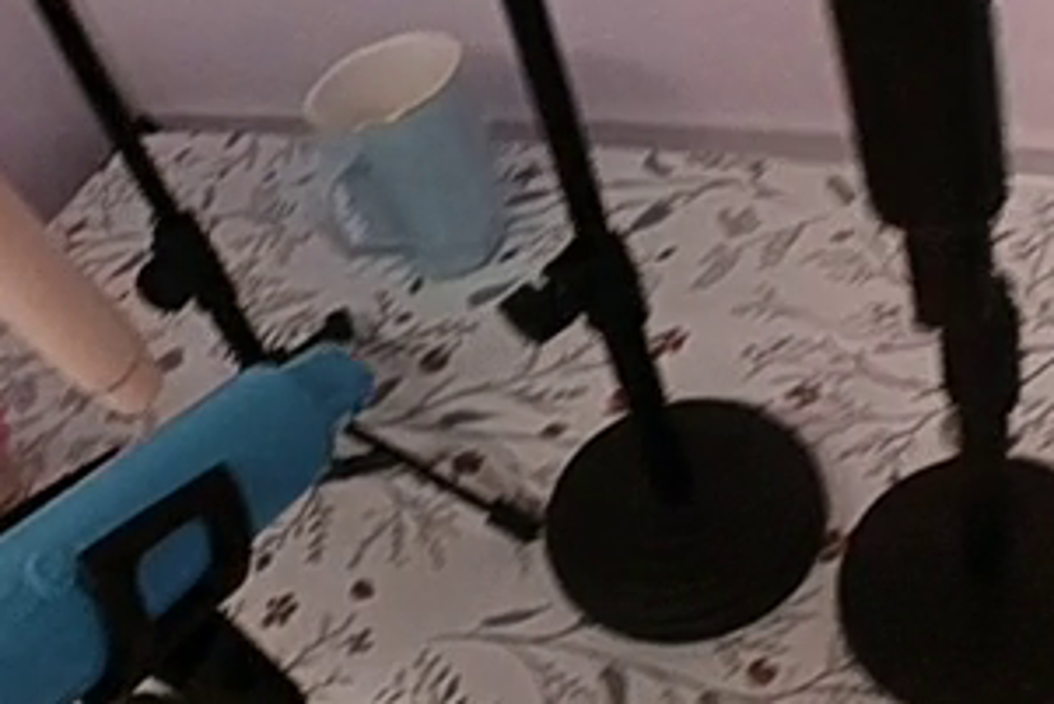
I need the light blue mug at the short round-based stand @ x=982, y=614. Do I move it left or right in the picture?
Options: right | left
right
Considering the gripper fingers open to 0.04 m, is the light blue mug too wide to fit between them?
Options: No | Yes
Yes
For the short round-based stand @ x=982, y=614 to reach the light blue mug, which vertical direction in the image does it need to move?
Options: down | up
up
